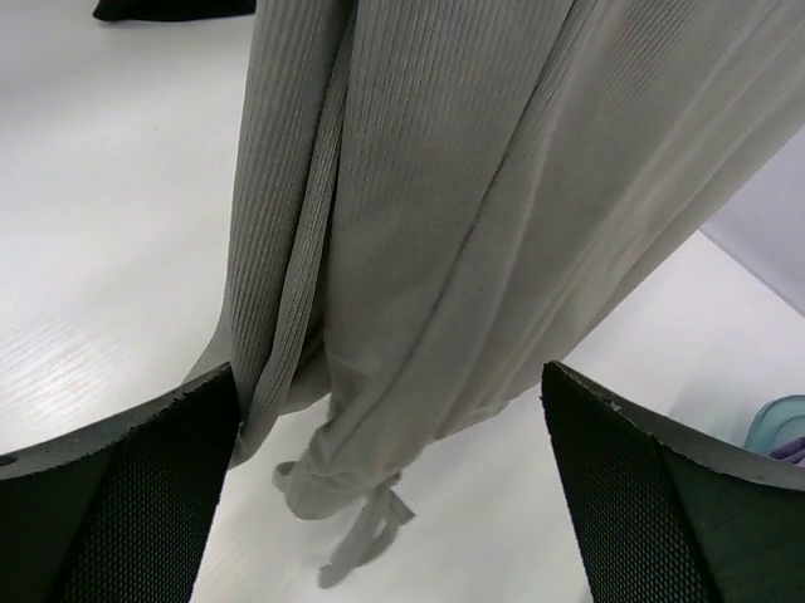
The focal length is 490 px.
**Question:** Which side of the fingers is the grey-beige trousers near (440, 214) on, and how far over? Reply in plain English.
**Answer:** Measured left/right from the fingertips, the grey-beige trousers near (440, 214) sits 0.5 inches to the right.

